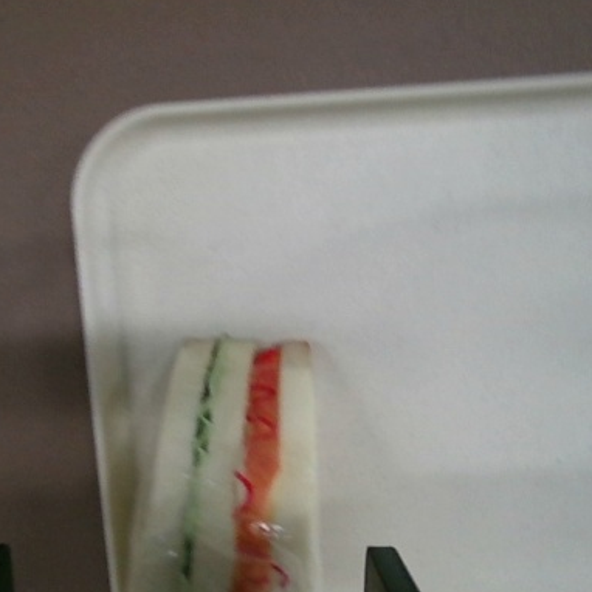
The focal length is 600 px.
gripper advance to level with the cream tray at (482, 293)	0.069 m.
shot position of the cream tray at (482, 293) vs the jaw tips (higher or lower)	Higher.
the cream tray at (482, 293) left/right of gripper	Right.
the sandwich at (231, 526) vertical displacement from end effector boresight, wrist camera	Up: 0.002 m.
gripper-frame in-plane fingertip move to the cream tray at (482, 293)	Right: 0.102 m, then up: 0.067 m.
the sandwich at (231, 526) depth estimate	0.177 m.
